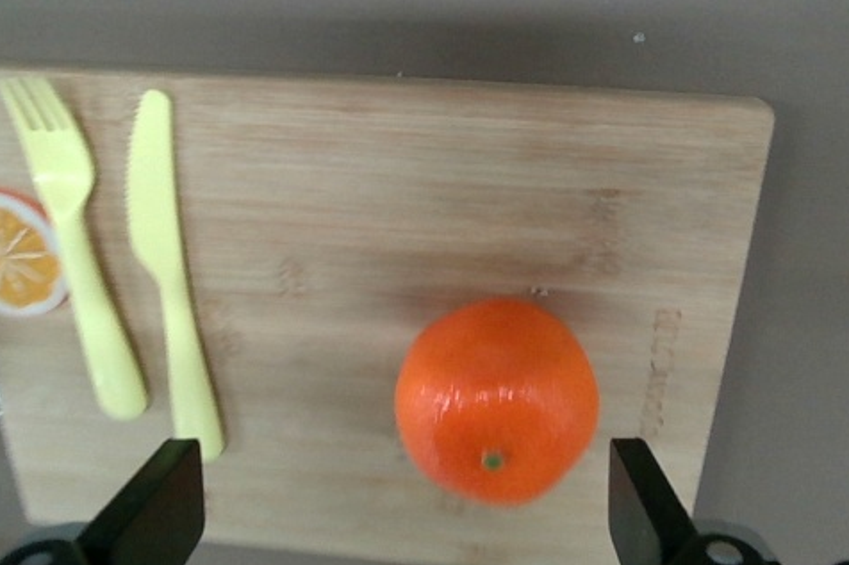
**Report the distance the orange located at 494,391 lies ahead of the fingertips along the gripper's heading. Round it.**
7cm

**Check whether the end effector's approach axis comes within 4cm of the orange located at 494,391.**
Yes

